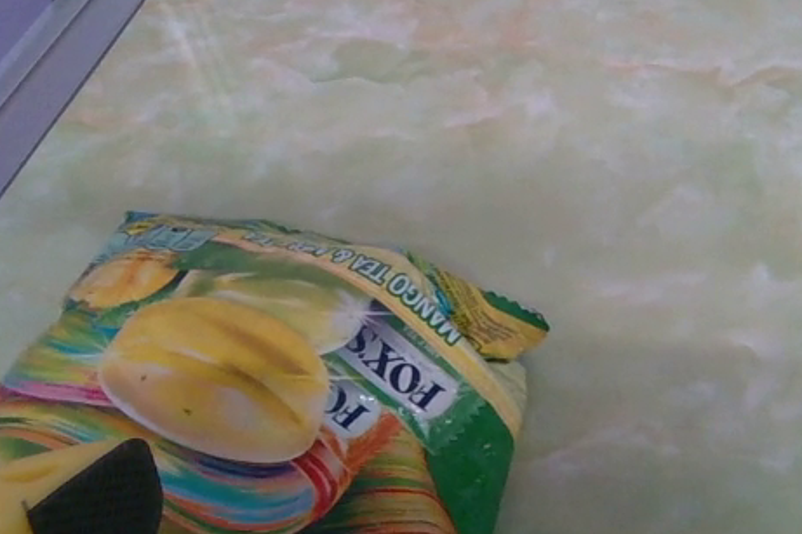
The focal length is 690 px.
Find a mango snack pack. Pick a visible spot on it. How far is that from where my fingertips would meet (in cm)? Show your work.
Where the fingertips would meet: at (486, 434), depth ≈ 9.5 cm
Mango snack pack: at (253, 395), depth ≈ 14.5 cm
Ahead = object depth - fingertip depth = 14.5 - 9.5 = 5.0 cm
Right of the fingertips ≈ -4.9 cm
Down from the fingertips ≈ 0.7 cm
Straight-line distance = sqrt(ahead^2 + right^2 + down^2) = sqrt(5.0^2 + (-4.9)^2 + 0.7^2) = 7.0 cm
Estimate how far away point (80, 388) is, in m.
0.146
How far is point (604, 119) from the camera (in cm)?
23.6
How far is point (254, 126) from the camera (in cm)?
24.8
